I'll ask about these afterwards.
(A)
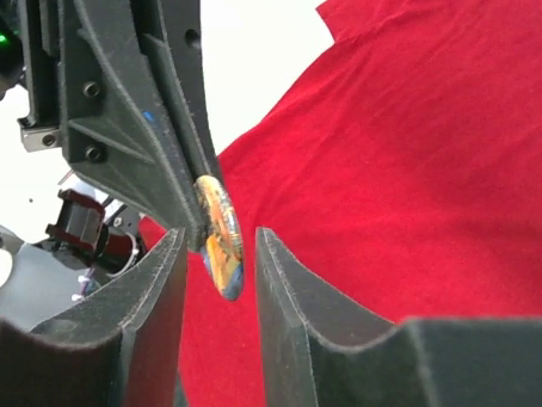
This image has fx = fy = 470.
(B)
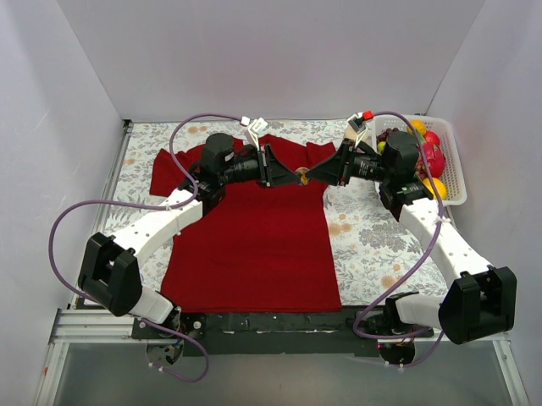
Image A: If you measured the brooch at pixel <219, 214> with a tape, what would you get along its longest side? Physically, the brooch at pixel <219, 214> is about 4.4 cm in length.
